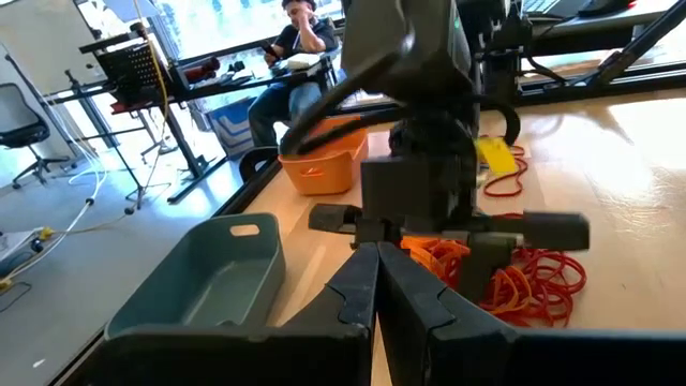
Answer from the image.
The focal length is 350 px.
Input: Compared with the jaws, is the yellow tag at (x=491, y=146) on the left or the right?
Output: The answer is right.
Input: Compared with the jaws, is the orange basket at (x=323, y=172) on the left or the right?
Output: The answer is left.
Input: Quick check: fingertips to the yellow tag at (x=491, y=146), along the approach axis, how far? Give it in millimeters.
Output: Something like 118 mm.
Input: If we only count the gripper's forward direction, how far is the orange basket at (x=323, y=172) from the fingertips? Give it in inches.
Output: 13.5 in or so.
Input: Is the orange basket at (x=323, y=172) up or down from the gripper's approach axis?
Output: It's down in the gripper's frame.
